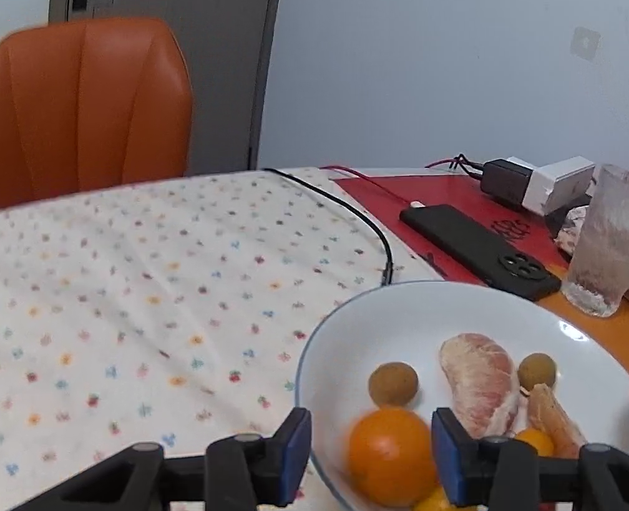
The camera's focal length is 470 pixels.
the white plate at <580, 341> range from camera (centimeters) = 26.5
point <257, 240>-the orange chair at <74, 110> closer to camera = point <257, 240>
point <259, 135> depth estimate (centimeters) = 200.5
point <118, 24> distance from viewpoint (centimeters) = 81.2
more remote of point <346, 313> and point <438, 503> = point <346, 313>
depth difference (point <93, 83> farther than point <40, 400>) (centimeters) = 58.6
